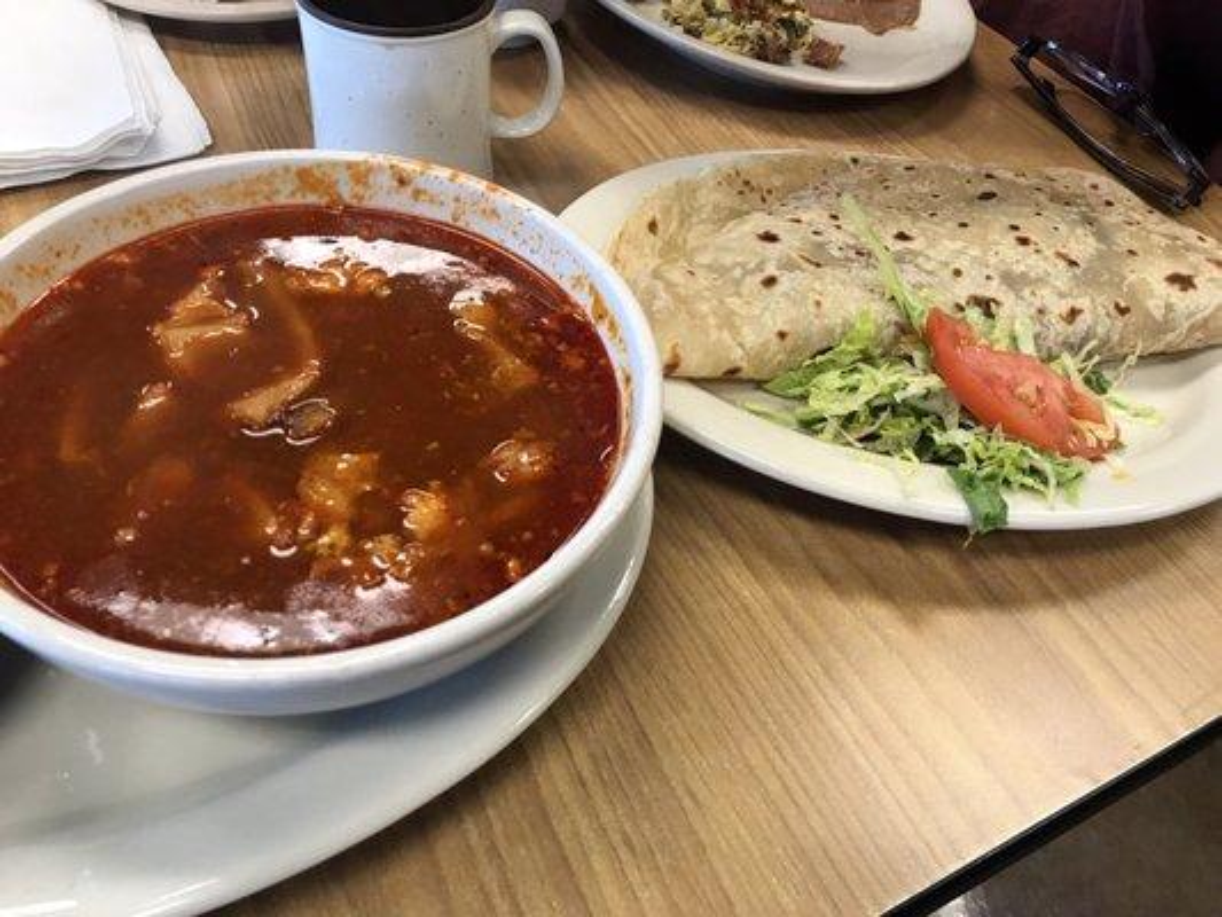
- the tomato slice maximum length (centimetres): 7.9
